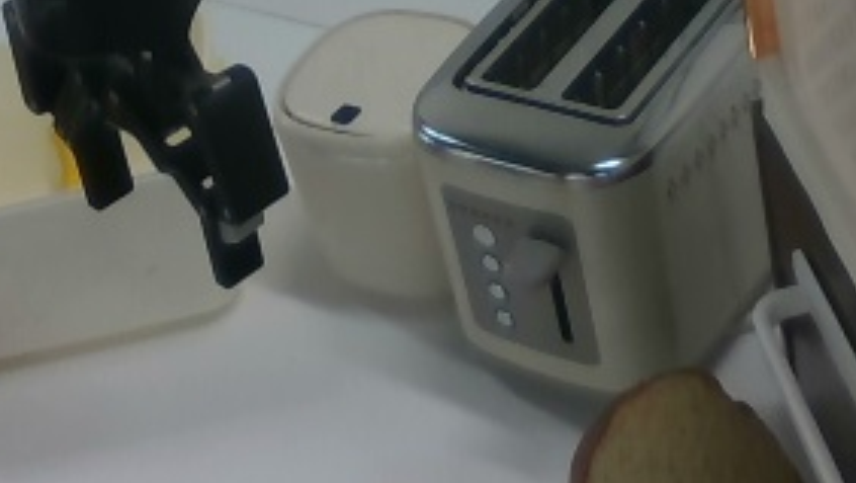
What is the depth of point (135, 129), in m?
0.734
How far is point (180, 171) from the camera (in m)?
0.727
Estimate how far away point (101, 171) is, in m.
0.815
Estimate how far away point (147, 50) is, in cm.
70.8
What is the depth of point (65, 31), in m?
0.701
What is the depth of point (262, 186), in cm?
72.1
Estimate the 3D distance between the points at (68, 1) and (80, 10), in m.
0.006
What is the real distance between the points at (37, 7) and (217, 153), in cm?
8.8
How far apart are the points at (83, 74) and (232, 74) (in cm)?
7.6
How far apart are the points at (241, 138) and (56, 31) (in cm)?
8.2
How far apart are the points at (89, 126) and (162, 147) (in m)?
0.086
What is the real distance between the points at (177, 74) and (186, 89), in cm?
0.9
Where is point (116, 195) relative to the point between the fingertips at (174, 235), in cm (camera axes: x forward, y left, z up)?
3.0, 2.9, 1.4
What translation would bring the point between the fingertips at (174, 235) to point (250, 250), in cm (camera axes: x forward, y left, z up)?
-4.7, -3.5, 0.0
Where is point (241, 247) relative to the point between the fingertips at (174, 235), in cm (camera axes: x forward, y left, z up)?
-5.1, -3.2, 0.1
